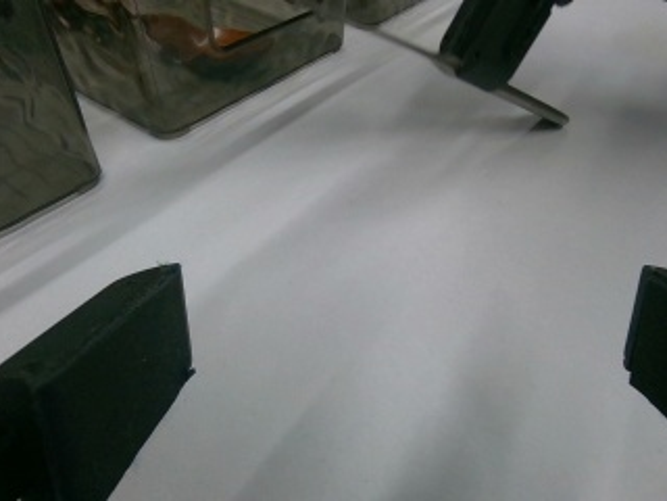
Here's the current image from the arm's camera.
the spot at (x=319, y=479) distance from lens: 0.123 m
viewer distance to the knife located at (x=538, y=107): 0.243 m
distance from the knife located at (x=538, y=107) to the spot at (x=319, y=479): 0.220 m
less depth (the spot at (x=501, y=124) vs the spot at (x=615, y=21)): the spot at (x=501, y=124)
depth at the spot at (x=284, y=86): 0.261 m
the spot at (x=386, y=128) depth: 0.241 m
